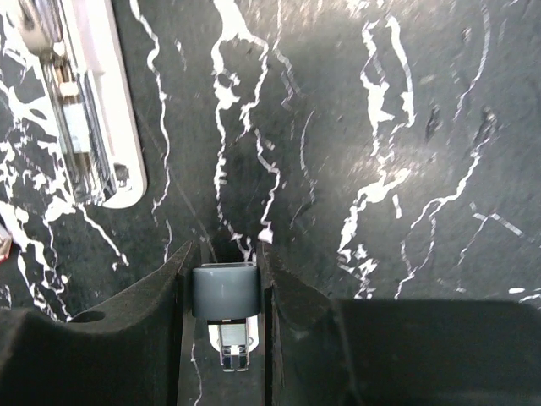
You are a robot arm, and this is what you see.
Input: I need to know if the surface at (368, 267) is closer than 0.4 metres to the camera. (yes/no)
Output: Yes.
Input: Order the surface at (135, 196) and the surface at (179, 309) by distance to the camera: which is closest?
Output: surface at (179, 309)
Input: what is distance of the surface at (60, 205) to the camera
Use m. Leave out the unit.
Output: 0.188
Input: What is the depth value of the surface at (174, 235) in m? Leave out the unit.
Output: 0.189
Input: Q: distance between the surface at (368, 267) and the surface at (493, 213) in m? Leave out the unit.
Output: 0.061
